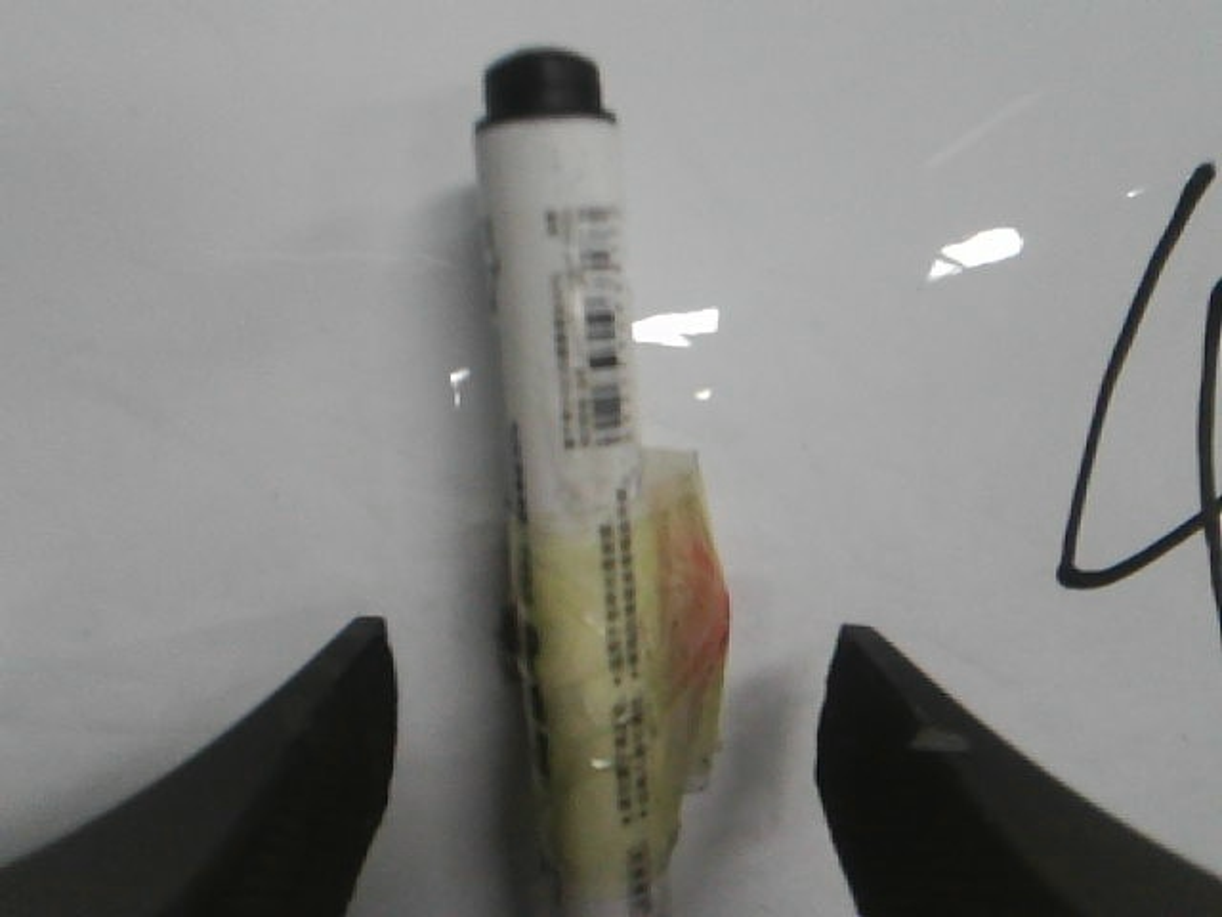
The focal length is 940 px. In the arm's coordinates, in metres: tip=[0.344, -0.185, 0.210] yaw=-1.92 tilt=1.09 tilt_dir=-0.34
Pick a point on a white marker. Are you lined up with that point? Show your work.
White marker: at (575, 344)
Spot straight below the gripper: (609, 688)
Gap right in the image ≈ -0.005 m
Gap up in the image ≈ 0.020 m
Image right, in the arm's axes = (cos(yaw), sin(yaw)) = (cos(-1.92), sin(-1.92)) = (-0.342, -0.940)
Image up, in the arm's axes = (-sin(yaw), cos(yaw)) = (0.940, -0.342)
Move = gap right × image right + gap up × image up = -0.005 × (-0.342, -0.940) + 0.020 × (0.940, -0.342) = (0.021, -0.002) m
Goal = tip + move = (0.344, -0.185) + (0.021, -0.002) = (0.365, -0.187) m
Distance to move = √(0.021² + (-0.002)²) = 0.021 m
Lined up (within 0.02 m)? 0.021 ≥ 0.02, so no
